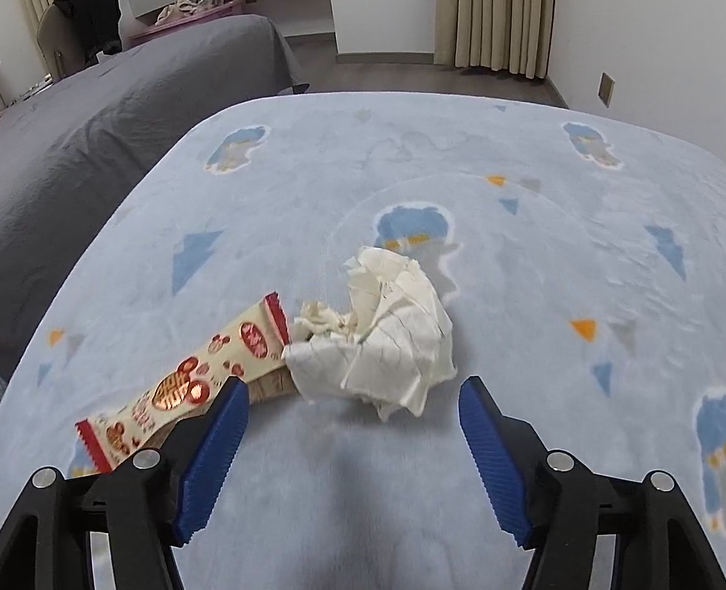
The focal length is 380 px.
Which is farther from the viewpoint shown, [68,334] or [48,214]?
[48,214]

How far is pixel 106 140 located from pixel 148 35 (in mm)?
1933

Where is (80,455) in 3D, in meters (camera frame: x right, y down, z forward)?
(-0.157, 0.089, 0.152)

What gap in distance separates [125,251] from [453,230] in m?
0.243

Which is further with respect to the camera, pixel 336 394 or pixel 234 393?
pixel 336 394

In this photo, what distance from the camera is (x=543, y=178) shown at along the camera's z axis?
263 mm

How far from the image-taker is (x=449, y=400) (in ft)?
0.540

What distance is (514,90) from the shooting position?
4.569 feet

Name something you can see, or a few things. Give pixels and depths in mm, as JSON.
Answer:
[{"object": "light blue blanket", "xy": [567, 431], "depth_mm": 148}, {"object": "crumpled white tissue", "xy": [389, 333], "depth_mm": 144}]

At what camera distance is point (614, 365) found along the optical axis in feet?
0.539

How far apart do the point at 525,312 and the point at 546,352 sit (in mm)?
26

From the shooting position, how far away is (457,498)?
137 millimetres

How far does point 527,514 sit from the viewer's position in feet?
0.206

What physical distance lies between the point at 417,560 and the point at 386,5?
6.579ft

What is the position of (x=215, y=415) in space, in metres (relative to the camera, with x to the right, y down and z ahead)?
(-0.040, 0.033, 0.093)

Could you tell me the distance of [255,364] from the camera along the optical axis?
0.501ft

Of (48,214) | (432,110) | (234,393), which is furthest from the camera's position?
(48,214)

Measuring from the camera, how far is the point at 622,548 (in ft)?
0.182
